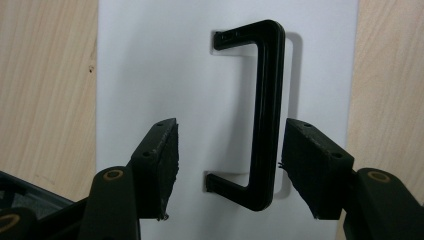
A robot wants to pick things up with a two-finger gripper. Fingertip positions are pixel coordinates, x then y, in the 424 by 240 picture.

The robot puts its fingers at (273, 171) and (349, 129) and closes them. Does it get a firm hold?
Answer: No

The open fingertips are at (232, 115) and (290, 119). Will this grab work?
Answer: Yes

